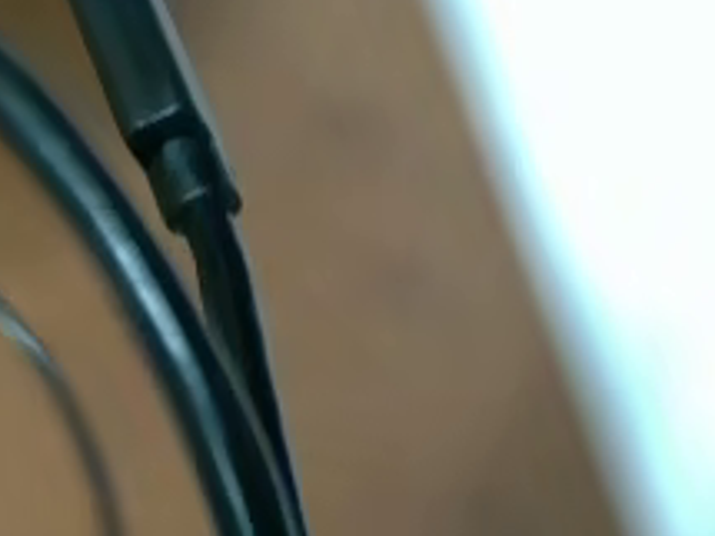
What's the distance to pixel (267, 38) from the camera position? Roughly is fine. 0.52 m, roughly.
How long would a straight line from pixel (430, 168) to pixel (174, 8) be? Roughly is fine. Just about 0.15 m.
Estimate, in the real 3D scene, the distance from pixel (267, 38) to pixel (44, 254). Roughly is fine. 0.16 m or so.
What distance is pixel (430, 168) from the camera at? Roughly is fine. Somewhere near 0.55 m.
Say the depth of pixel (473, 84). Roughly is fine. Looks like 0.58 m.
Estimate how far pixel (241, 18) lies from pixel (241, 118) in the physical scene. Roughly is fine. Close to 0.05 m.
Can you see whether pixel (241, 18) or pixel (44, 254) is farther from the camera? Pixel (241, 18) is further.
